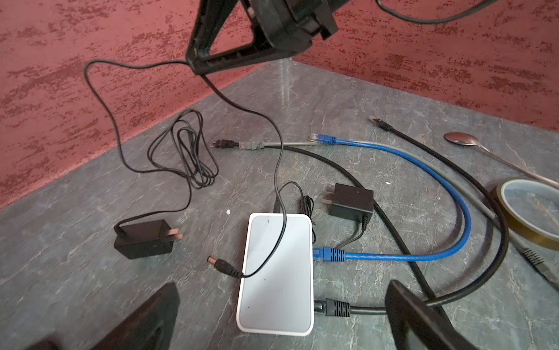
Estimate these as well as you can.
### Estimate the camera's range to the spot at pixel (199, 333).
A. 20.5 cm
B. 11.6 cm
A

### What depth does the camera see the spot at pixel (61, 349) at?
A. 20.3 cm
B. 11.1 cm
A

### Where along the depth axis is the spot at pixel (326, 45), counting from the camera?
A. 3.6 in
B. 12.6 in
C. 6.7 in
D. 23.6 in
D

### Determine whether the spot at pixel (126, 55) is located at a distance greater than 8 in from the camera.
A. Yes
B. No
A

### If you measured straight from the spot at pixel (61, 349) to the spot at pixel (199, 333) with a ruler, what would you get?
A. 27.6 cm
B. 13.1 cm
B

